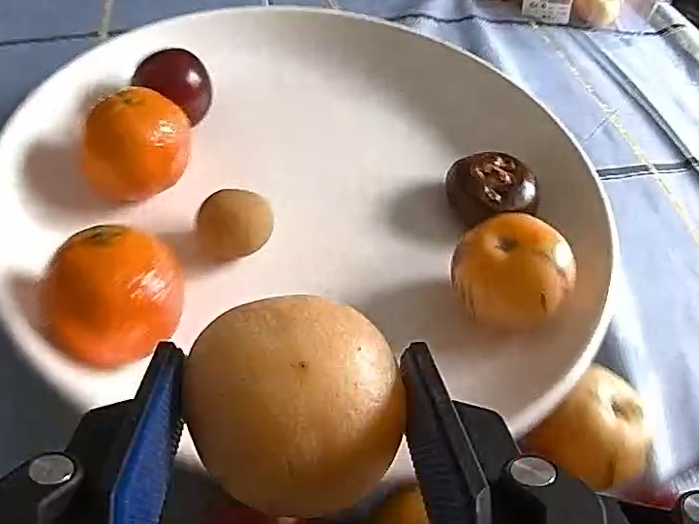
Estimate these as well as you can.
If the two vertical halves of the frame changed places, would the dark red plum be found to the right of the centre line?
yes

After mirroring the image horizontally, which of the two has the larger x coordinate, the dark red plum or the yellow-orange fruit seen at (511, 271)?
the dark red plum

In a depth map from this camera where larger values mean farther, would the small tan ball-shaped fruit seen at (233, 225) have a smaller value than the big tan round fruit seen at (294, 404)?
no

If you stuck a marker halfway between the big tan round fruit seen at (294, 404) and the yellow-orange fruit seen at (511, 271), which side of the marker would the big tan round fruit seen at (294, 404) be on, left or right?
left

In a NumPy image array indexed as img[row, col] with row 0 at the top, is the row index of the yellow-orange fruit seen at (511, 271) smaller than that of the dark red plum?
no

